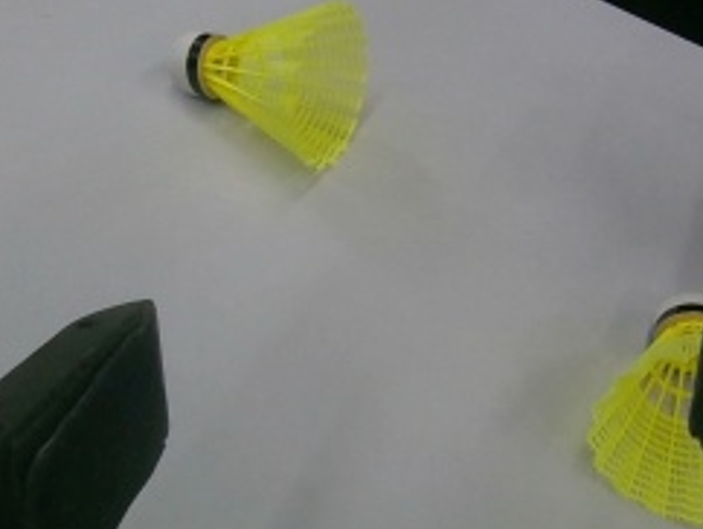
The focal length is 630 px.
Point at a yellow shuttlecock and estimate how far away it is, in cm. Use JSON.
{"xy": [283, 71], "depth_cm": 22.8}
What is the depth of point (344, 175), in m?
0.269
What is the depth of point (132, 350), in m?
0.078
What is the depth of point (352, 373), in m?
0.212
